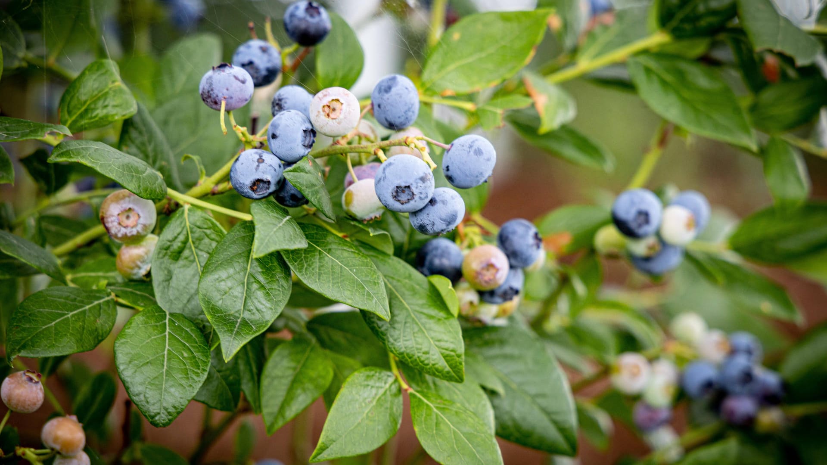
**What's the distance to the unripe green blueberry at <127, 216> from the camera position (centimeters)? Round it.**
20

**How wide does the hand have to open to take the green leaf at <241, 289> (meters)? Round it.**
0.02

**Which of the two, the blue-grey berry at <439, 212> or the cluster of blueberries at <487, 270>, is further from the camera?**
cluster of blueberries

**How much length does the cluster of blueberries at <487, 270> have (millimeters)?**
40

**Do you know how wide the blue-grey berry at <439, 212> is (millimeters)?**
15

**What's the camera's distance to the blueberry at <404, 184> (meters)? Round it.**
0.18

